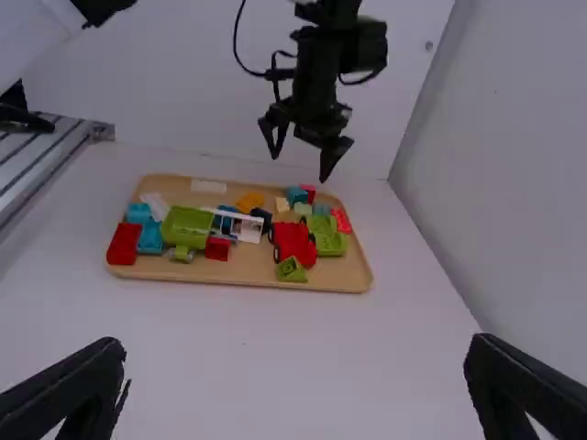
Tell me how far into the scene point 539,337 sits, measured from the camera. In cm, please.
That's 45.8 centimetres.
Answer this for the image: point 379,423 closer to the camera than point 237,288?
Yes.
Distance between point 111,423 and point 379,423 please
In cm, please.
Somewhere around 35.2 centimetres.
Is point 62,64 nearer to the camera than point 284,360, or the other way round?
Point 284,360 is in front.
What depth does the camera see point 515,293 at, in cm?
The depth is 50.2 centimetres.
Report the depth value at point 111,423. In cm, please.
The camera is 8.9 centimetres from point 111,423.
